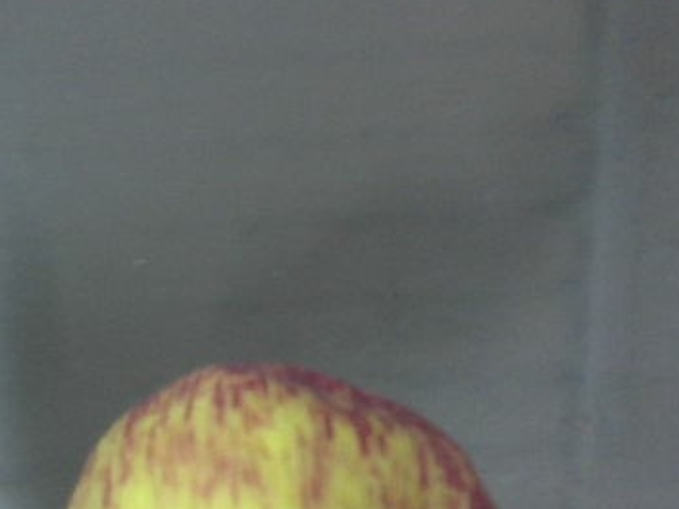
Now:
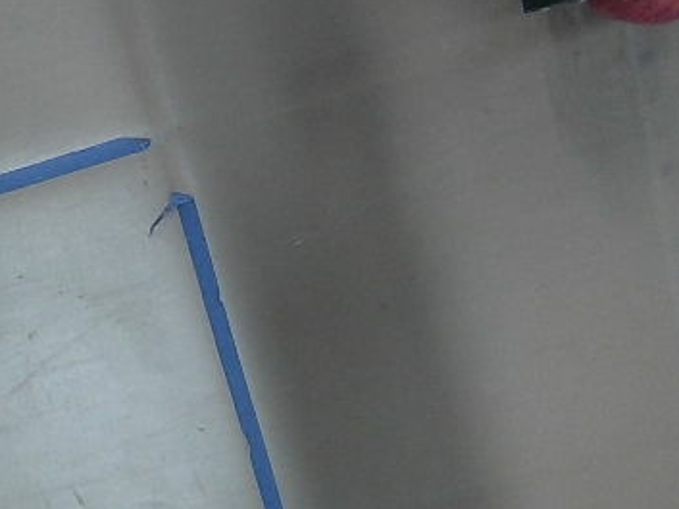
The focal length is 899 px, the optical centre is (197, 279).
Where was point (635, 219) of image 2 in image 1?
out of view
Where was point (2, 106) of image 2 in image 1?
out of view
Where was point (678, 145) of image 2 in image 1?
out of view
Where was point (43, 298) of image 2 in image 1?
out of view
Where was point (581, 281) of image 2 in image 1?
out of view
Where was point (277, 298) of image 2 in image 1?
out of view
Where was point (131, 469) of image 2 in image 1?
out of view
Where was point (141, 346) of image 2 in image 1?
out of view
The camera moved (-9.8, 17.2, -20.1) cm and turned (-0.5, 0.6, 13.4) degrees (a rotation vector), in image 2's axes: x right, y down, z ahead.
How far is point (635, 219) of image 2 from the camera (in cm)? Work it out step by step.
In image 1: out of view, so can't triangulate
Depth by eye ≈ 47.0 cm
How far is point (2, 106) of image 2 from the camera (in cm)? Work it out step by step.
In image 1: out of view, so can't triangulate
Depth by eye ≈ 46.0 cm
